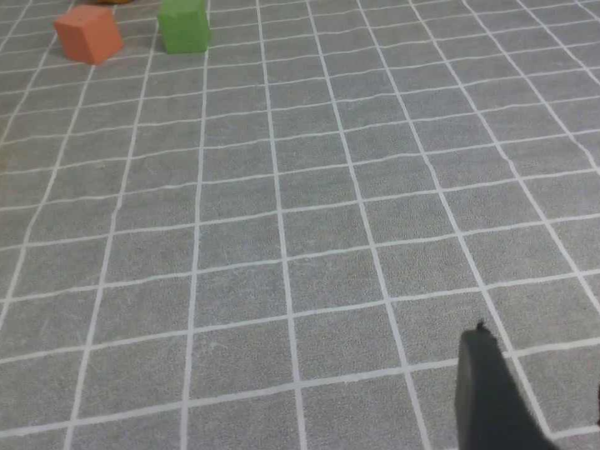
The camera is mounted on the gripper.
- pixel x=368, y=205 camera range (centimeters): 33.4
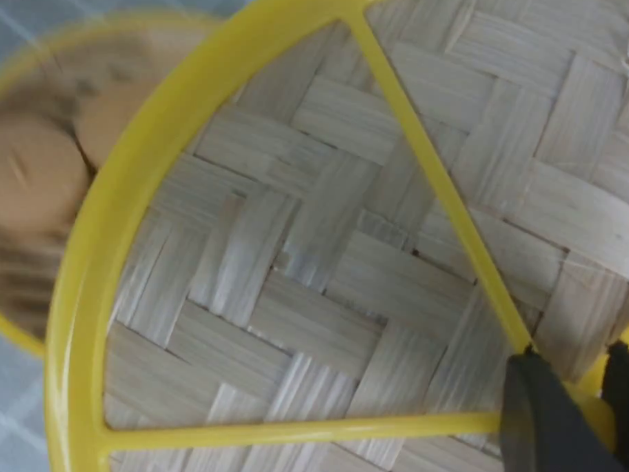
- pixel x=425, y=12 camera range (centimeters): 15.8
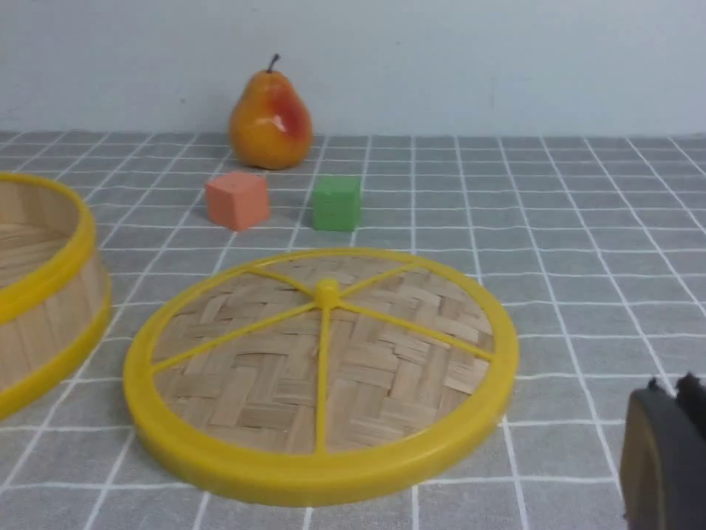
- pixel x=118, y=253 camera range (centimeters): 53.2
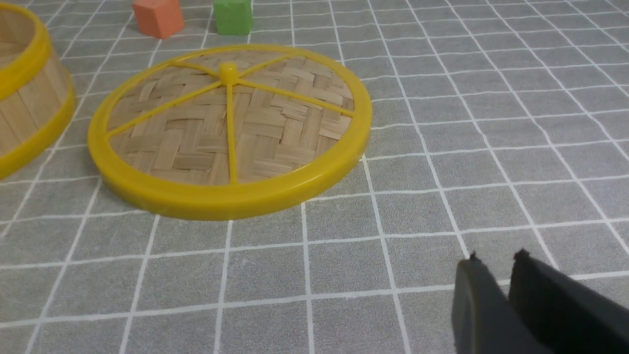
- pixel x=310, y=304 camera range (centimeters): 25.1
